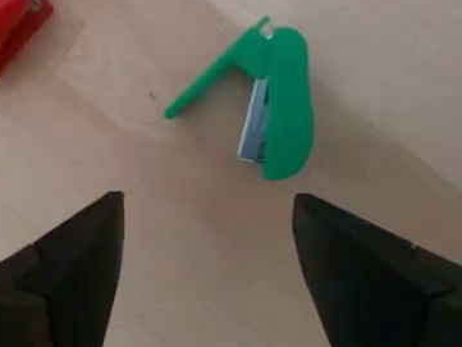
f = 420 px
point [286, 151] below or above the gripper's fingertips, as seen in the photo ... above
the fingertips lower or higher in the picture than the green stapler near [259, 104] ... lower
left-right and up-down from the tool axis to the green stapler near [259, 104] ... right by 12 mm, then up by 26 mm
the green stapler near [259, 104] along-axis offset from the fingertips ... 11 mm
